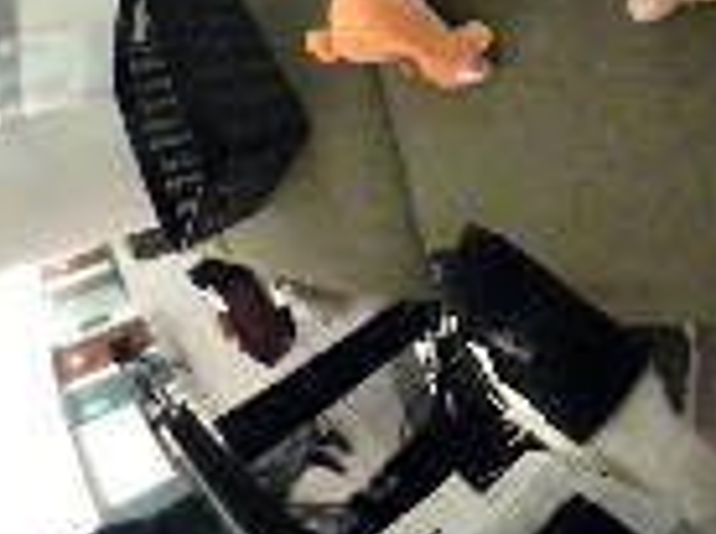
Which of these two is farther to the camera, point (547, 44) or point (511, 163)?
point (511, 163)

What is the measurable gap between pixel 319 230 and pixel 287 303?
1.074 meters

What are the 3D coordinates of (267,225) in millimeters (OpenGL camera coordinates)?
(-153, 65, -665)

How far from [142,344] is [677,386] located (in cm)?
698.7

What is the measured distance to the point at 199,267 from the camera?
5.550 ft

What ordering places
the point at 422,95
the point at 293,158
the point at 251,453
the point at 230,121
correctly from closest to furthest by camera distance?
the point at 422,95 → the point at 230,121 → the point at 251,453 → the point at 293,158

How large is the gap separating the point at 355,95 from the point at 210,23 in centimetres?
21.9

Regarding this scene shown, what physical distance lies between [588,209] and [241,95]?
37.2 cm

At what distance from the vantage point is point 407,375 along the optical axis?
2.435 ft

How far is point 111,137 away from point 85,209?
30.1 cm

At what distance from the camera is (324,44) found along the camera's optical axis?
0.937 feet

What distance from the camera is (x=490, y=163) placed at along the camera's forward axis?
0.307m

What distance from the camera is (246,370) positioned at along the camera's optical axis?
10.090 ft

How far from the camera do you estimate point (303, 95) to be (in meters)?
0.446

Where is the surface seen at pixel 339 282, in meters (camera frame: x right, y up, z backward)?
(-0.026, -0.023, -0.572)

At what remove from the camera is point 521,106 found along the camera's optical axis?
0.859ft

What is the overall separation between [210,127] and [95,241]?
1.406 m

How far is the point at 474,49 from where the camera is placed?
0.235 metres

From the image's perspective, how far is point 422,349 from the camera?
0.640 meters

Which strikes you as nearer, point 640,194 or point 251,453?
point 640,194

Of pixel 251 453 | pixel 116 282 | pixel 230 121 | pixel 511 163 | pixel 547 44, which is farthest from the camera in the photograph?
pixel 116 282

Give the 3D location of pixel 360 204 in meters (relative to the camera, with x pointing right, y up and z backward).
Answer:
(0.002, 0.072, -0.459)
